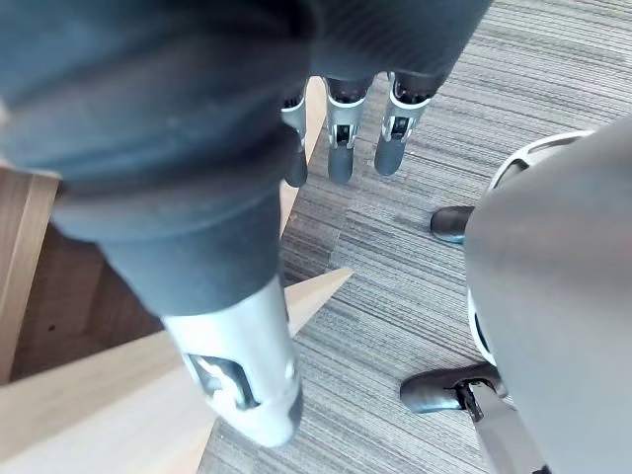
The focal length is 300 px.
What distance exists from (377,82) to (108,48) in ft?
2.113

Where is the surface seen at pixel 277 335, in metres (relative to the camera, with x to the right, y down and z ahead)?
(-0.006, 0.019, 0.064)

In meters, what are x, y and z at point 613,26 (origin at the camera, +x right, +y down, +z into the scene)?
(0.511, -0.367, 0.473)

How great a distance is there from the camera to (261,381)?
64 millimetres

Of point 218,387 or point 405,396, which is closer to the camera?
point 218,387

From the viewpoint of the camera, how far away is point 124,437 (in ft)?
0.443

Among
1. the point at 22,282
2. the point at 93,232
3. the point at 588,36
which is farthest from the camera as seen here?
the point at 588,36

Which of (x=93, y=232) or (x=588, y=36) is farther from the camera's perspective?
(x=588, y=36)

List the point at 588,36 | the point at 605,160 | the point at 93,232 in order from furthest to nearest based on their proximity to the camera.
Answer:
the point at 588,36
the point at 605,160
the point at 93,232

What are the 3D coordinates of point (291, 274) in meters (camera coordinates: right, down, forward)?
(-0.030, 0.056, 0.633)

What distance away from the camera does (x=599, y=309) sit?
0.114m

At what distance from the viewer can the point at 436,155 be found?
550 mm

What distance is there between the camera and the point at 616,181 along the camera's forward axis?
0.121 metres

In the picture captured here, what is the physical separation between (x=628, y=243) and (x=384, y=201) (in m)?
0.476

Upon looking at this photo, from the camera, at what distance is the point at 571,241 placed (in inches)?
5.13

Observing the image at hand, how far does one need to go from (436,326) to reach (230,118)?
0.591m

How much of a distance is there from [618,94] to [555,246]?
1.888ft

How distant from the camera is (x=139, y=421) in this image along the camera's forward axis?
5.43 inches

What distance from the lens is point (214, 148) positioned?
4.2 centimetres

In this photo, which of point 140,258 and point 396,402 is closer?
point 140,258

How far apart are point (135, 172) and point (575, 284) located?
0.529 ft

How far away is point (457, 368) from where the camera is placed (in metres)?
0.540
